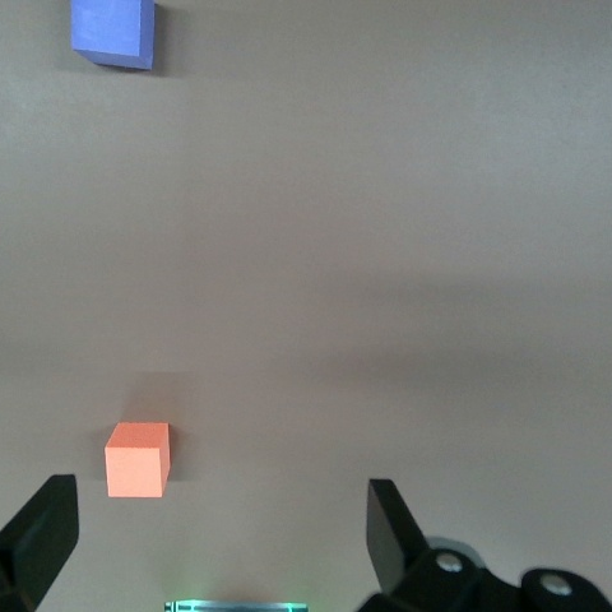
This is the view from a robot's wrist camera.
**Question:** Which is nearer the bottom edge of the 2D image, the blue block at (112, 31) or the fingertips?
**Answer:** The fingertips are nearer the bottom of the 2D image than the blue block at (112, 31).

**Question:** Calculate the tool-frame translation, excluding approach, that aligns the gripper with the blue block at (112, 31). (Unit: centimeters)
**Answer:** Move the gripper 11.4 cm left and 26.8 cm up.

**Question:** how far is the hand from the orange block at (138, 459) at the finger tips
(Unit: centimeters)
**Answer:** Distance is 41.1 cm.

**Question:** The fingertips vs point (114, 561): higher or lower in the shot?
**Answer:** In the shot, the fingertips appear higher than point (114, 561).

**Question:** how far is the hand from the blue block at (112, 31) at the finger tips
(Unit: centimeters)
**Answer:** Distance is 41.4 cm.

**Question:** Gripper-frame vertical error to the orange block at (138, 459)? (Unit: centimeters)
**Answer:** Go 15.0 cm down.

